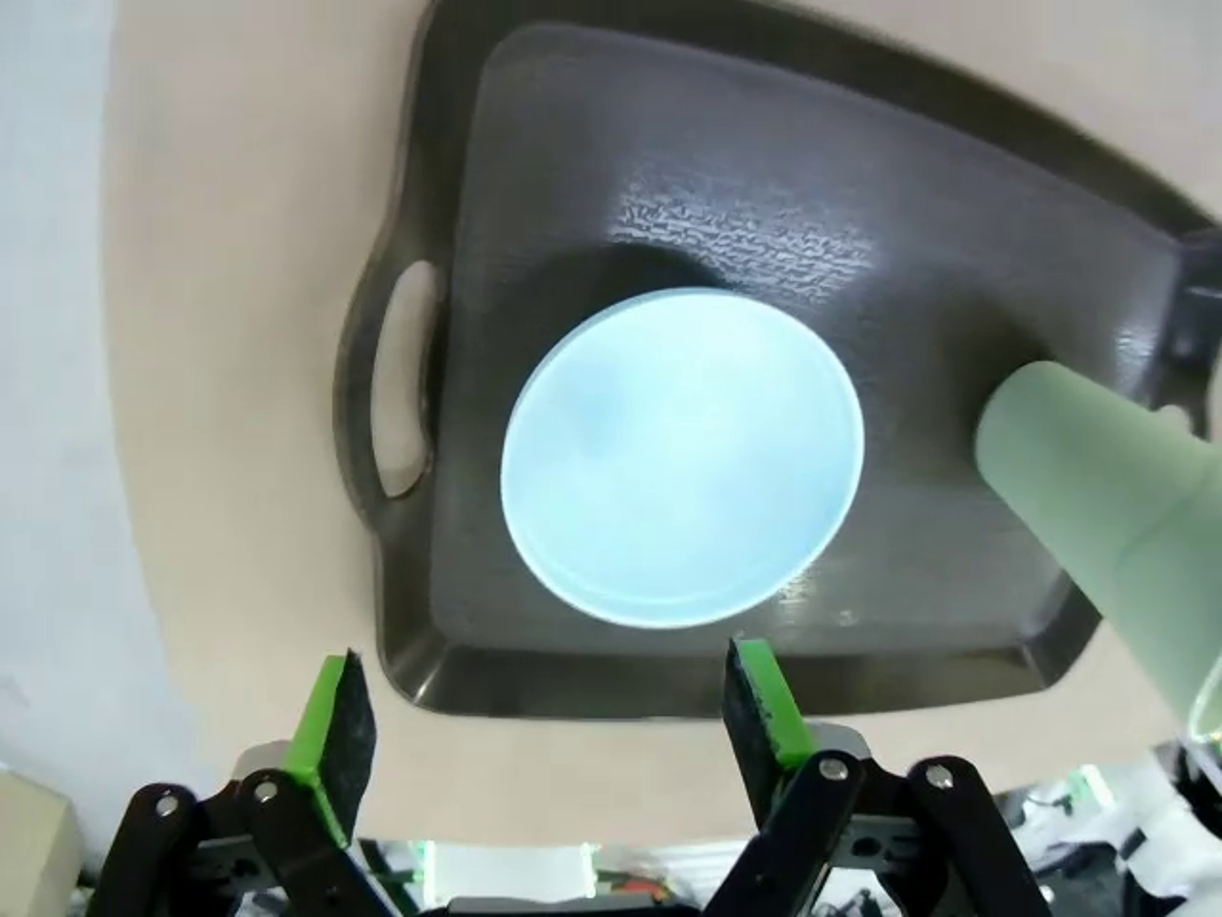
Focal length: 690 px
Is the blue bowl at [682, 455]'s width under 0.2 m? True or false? True.
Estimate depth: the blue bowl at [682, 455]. 253 mm.
